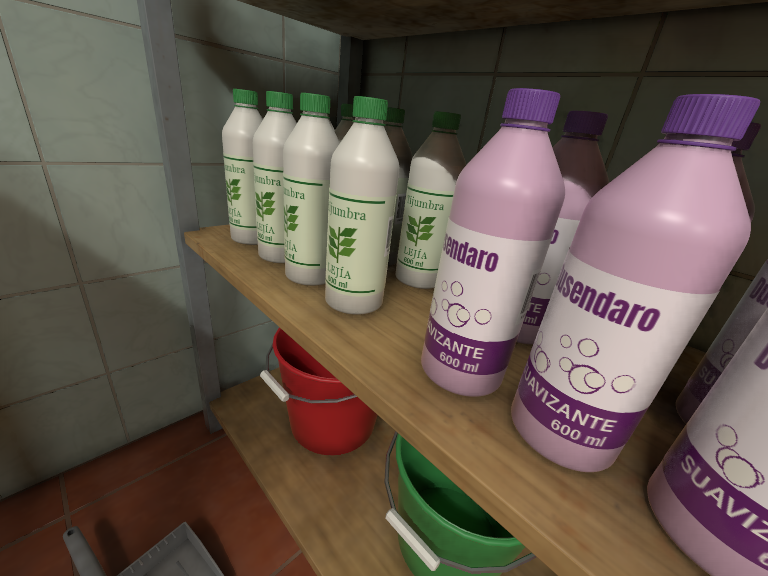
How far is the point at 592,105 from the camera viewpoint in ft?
1.495

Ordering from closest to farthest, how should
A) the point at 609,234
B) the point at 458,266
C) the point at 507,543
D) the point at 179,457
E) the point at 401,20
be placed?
the point at 609,234, the point at 458,266, the point at 507,543, the point at 401,20, the point at 179,457

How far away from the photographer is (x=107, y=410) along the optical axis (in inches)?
27.80

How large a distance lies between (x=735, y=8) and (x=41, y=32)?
836 mm

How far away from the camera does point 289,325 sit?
1.259 ft

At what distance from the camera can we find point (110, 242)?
0.600m

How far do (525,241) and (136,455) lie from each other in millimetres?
908

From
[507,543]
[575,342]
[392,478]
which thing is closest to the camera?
[575,342]

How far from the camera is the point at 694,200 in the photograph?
0.553ft

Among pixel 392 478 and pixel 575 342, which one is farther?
pixel 392 478

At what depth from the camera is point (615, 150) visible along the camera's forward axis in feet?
1.474

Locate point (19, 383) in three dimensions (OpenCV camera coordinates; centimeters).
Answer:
(-63.1, 16.5, 58.7)

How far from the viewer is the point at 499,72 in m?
0.530

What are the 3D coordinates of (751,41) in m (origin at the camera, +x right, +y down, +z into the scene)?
(0.378, -0.254, 0.349)

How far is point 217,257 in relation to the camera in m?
0.515

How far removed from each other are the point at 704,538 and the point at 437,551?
13.35 inches

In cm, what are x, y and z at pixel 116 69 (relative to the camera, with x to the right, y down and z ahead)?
(-41.2, -33.6, 52.1)

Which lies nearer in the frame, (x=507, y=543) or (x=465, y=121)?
(x=507, y=543)

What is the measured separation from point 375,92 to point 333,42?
15.7cm

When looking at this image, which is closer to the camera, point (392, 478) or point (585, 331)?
point (585, 331)

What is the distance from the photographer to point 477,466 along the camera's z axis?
24.1cm

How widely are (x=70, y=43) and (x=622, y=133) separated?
76.8 cm

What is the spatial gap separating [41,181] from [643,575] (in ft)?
2.639
